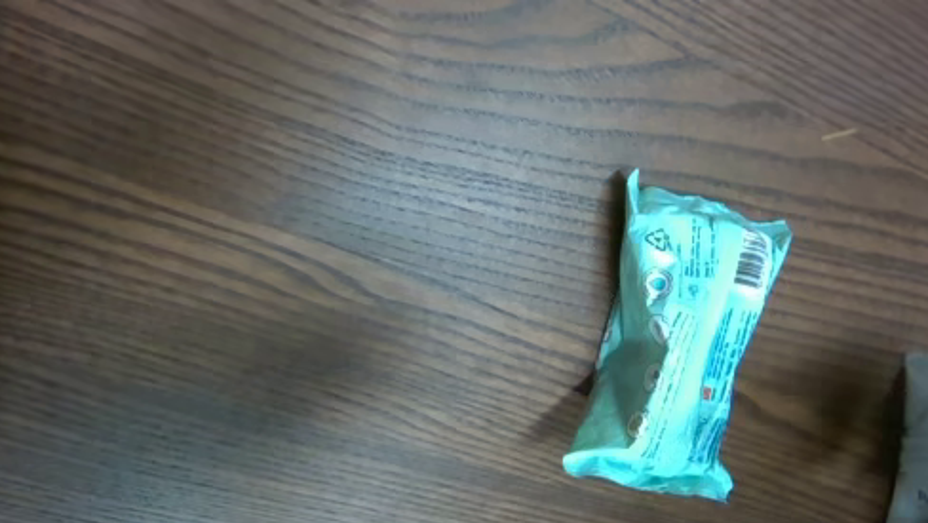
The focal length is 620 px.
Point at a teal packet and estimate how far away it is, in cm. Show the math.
Position in the image: (704, 255)
Edges: (606, 324), (742, 355)
Apparent size = sqrt((742 - 606)^2 + (355 - 324)^2) = 139 px
Real size: about 5.5 cm
Depth = focal length * real size / apparent size = 620 * 5.5 / 139 = 24.5 cm
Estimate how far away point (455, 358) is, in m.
0.257
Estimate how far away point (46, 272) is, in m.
0.215
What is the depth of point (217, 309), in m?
0.231
